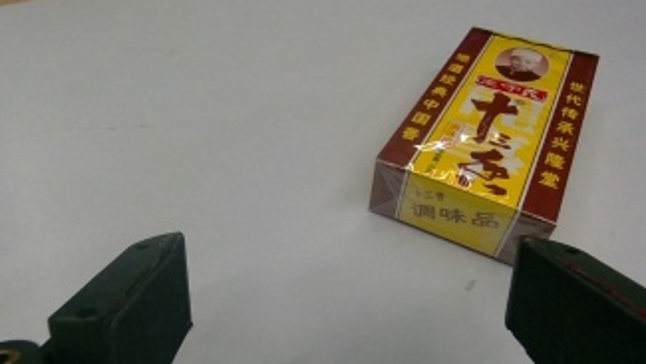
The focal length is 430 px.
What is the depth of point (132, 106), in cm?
20.4
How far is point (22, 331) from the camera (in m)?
0.128
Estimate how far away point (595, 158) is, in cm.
18.2
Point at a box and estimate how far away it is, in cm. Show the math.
Position in the image: (474, 160)
Opposite edges: (406, 119), (571, 164)
Apparent size = sqrt((571 - 406)**2 + (164 - 119)**2) = 171 px
Physical size ~ 5.7 cm
Depth = focal length * physical size / apparent size = 430 * 5.7 / 171 = 14.3 cm
